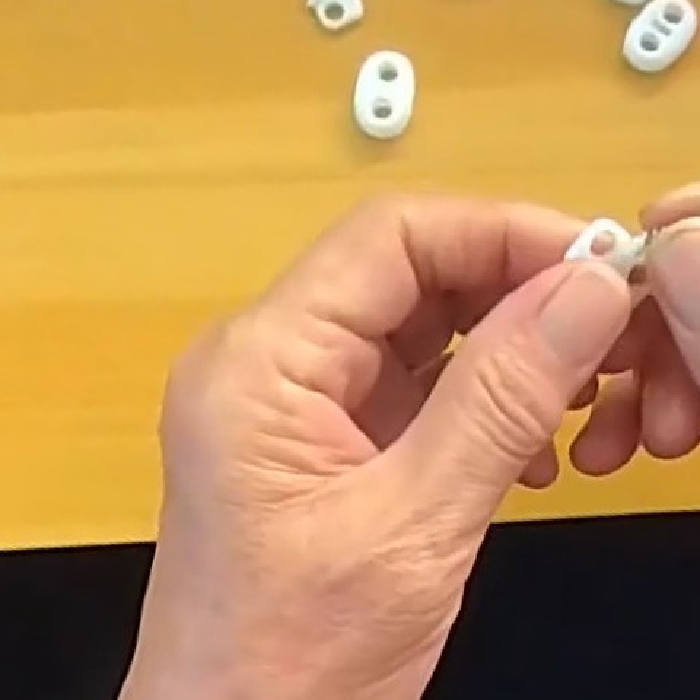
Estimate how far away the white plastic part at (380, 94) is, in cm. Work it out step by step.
Edges: (384, 50), (384, 140)
True size ≈ 2.4 cm
Size in the image = 140 - 50 = 90 px
Focal length ≈ 1060 px
Depth = focal length * true size / size in the image = 1060 * 2.4 / 90 = 28.3 cm
